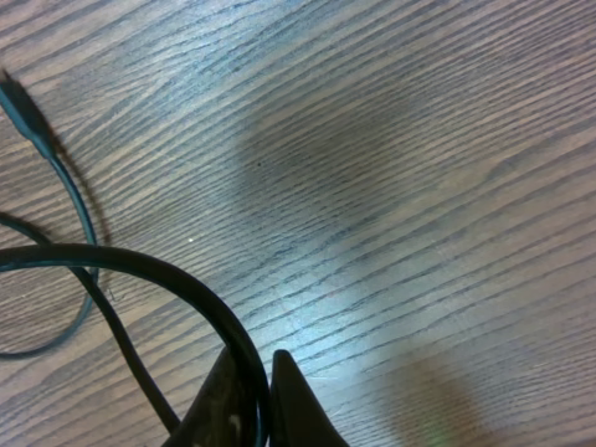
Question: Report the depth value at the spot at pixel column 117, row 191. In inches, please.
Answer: 7 in

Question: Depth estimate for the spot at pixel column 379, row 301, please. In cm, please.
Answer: 21 cm

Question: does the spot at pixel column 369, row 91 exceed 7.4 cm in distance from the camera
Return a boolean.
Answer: True

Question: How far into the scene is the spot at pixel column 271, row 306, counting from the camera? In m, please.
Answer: 0.21 m

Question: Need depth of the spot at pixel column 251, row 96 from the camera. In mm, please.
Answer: 169 mm

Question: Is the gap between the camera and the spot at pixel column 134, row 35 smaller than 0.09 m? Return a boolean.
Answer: False

